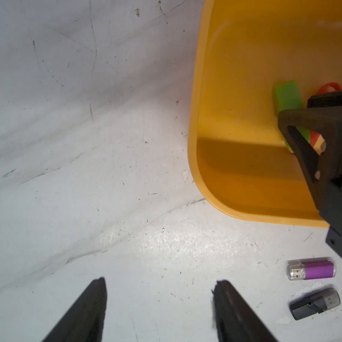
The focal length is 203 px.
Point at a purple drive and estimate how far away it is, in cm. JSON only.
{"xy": [314, 269], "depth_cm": 22.1}
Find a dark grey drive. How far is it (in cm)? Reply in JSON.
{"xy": [314, 303], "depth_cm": 22.9}
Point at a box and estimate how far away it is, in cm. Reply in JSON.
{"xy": [194, 139], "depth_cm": 13.4}
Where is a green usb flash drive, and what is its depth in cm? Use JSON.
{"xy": [286, 95], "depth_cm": 17.7}
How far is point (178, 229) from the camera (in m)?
0.220
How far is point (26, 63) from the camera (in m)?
0.186
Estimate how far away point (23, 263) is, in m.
0.231
